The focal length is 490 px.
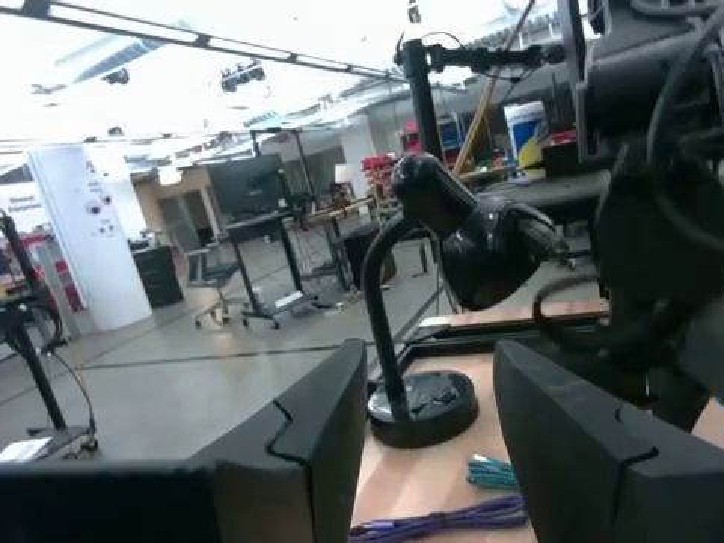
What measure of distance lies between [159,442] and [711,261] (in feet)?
9.517

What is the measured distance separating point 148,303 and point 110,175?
1447 millimetres

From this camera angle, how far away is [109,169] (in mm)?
5365

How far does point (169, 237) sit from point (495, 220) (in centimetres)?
559.9

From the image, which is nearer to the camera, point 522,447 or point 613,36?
point 522,447

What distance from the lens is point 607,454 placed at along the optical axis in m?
0.060

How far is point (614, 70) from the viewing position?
27.7 cm

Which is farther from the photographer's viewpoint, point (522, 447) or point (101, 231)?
point (101, 231)

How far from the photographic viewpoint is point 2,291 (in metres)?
2.549

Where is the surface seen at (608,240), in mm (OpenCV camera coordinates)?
(124, -16, 239)

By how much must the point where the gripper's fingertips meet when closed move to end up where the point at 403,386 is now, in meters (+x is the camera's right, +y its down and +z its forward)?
(0.033, 0.116, 0.464)

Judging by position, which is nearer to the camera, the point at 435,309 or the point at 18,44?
the point at 435,309

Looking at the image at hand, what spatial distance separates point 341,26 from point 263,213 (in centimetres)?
204.3

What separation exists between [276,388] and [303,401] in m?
3.003

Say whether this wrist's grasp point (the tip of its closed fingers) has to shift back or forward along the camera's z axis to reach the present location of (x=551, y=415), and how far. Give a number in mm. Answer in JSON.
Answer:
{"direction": "back", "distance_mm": 34}

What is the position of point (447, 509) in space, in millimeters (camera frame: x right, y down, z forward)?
(72, 199, 403)

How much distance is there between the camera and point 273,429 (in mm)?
66

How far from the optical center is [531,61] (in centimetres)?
110.9

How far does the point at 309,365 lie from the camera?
316.8 centimetres

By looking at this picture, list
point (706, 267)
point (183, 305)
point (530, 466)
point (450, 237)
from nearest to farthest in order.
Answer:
point (530, 466) → point (706, 267) → point (450, 237) → point (183, 305)

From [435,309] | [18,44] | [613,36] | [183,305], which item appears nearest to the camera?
[613,36]

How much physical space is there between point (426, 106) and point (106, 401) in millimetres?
3343

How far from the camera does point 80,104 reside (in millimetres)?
4952

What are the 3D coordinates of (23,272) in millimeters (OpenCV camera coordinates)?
(-1719, 4, 2555)

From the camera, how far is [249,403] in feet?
9.385

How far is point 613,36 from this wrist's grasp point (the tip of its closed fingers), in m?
0.291

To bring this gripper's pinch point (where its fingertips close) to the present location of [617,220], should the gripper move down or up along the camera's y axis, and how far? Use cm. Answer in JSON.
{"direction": "up", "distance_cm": 4.5}
